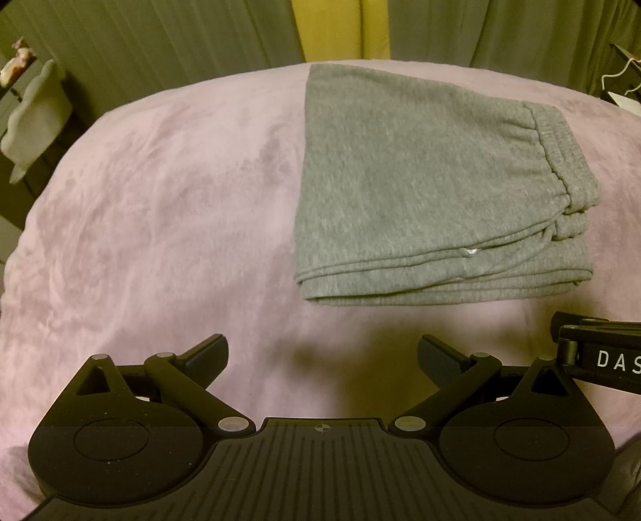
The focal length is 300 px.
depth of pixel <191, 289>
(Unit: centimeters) 29.9 cm
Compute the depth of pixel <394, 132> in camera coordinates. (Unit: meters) 0.284 m
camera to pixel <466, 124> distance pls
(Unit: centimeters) 28.1 cm
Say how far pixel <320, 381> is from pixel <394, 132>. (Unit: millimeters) 254 mm
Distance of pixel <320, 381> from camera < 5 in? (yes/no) no
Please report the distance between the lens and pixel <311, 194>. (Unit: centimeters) 26.7 cm
